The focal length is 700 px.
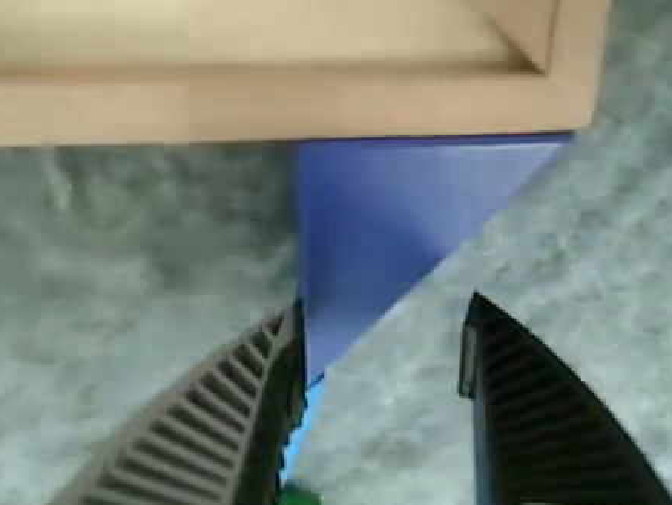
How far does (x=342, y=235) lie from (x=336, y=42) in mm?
32

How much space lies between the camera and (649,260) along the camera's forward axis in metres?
0.14

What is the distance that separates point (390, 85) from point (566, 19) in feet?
0.10

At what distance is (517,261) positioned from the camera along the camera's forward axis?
13.4 cm

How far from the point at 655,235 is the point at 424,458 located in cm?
6.8

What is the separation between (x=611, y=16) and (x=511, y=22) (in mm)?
18

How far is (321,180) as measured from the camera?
0.374 feet

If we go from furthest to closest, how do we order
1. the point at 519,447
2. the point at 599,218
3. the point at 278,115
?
the point at 599,218, the point at 278,115, the point at 519,447

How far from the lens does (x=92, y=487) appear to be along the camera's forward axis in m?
0.09

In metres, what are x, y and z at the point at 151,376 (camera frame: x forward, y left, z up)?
(0.149, 0.038, -0.026)

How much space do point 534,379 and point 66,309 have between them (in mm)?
91

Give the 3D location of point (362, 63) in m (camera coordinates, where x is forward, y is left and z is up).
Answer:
(0.113, -0.004, 0.031)

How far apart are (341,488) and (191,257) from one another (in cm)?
6.1

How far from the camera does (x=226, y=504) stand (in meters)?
0.08

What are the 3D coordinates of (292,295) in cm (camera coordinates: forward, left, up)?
(14.4, 0.9, -0.9)

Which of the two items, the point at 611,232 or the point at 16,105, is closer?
the point at 16,105

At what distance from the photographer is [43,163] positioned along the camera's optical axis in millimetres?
128

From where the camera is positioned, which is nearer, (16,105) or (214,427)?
(214,427)

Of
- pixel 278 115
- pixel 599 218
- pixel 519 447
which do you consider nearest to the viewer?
pixel 519 447

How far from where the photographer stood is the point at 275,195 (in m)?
0.14

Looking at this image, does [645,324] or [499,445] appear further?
[645,324]

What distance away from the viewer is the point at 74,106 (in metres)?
0.12

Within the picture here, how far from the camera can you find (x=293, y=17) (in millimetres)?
109
